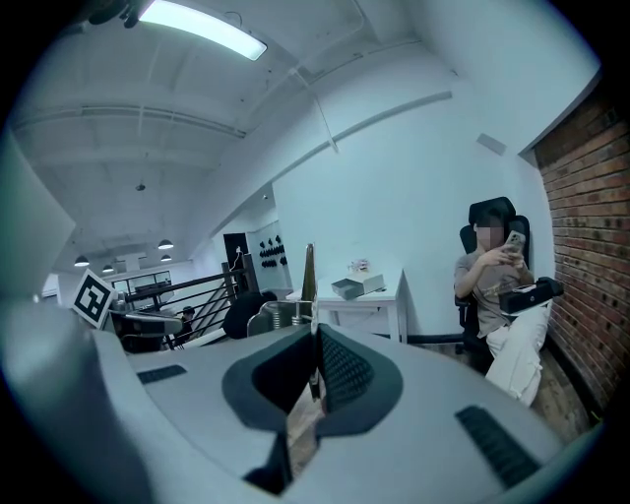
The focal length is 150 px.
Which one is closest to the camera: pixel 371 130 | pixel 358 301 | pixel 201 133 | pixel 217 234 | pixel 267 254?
pixel 358 301

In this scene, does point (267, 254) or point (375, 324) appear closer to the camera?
point (375, 324)

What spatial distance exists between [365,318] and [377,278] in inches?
32.81

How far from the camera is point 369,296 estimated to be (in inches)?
31.13

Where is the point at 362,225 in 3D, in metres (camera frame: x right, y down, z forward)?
(0.419, -0.254, 1.349)

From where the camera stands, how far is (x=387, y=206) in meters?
1.20

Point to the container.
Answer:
(357, 285)

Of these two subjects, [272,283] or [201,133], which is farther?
[272,283]

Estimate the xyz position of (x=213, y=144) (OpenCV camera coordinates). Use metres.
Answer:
(-2.207, -2.293, 2.330)

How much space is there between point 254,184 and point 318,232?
56.27 inches

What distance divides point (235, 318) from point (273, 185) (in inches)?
73.08

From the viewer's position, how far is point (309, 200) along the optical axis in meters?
1.65

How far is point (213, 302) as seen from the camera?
3208 millimetres

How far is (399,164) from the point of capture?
1077mm

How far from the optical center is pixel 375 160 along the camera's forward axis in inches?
46.50

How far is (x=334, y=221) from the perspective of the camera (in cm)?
151.3

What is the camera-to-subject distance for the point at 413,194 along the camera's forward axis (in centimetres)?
105.6

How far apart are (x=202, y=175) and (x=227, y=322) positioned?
13.344 ft
